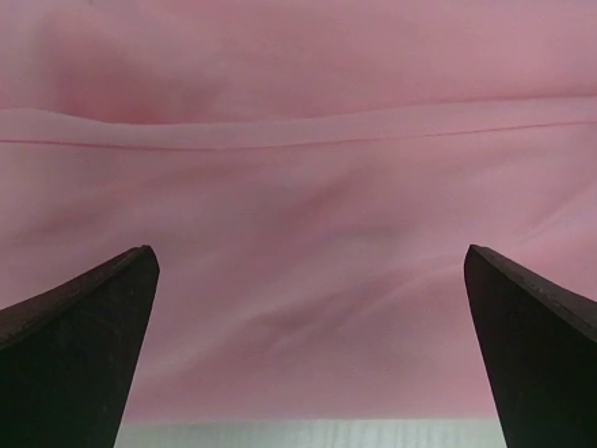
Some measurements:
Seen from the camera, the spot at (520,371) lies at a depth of 112 millimeters.
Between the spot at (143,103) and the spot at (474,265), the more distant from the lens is the spot at (143,103).
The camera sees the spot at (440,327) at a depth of 198 millimeters.
